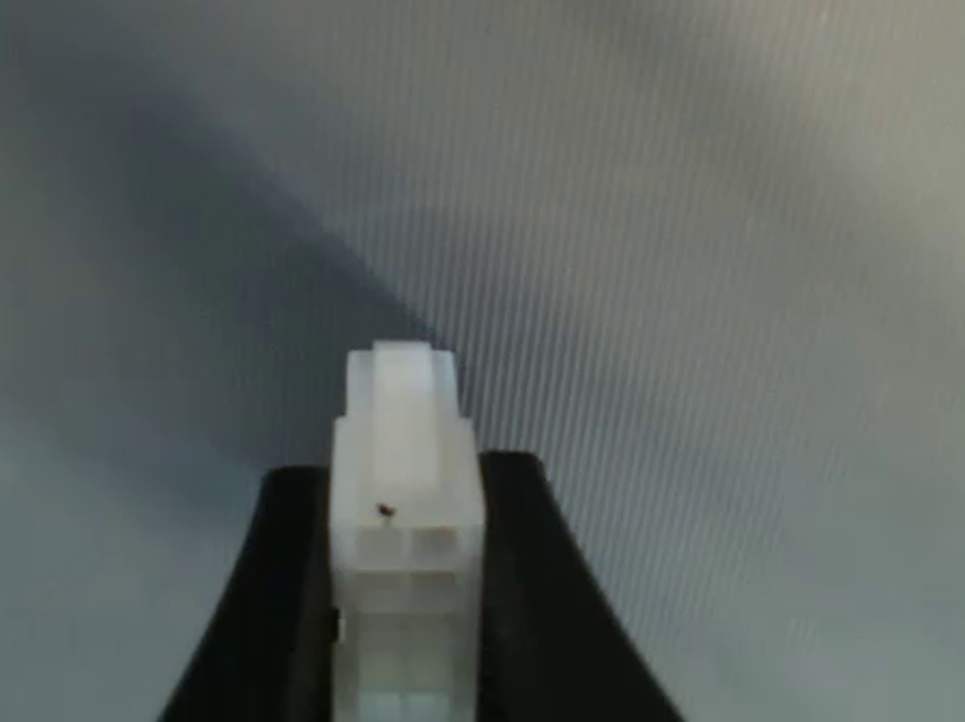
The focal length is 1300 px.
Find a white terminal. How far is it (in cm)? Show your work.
Position in the image: (407, 508)
Opposite edges: (329, 531), (482, 531)
Apparent size = 482 - 329 = 153 px
Real size: about 1.1 cm
Depth = focal length * real size / apparent size = 1300 * 1.1 / 153 = 9.3 cm
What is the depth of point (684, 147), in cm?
11.2
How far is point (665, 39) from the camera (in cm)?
10.8
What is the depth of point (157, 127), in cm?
11.2
